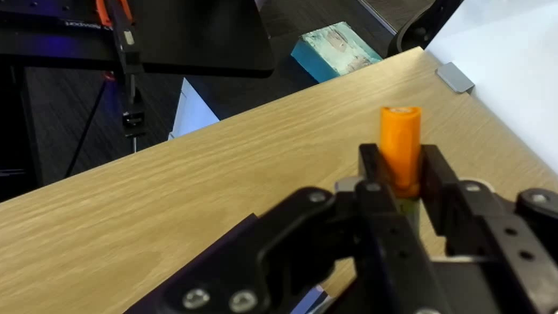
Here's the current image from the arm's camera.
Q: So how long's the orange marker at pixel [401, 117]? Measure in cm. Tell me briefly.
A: The span of the orange marker at pixel [401, 117] along its longest direction is 3.7 centimeters.
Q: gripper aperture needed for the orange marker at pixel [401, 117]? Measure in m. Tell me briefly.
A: For the orange marker at pixel [401, 117], the width is 0.016 meters.
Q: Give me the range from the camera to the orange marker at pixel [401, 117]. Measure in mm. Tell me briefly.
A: The orange marker at pixel [401, 117] appears at a camera distance of 157 millimeters.
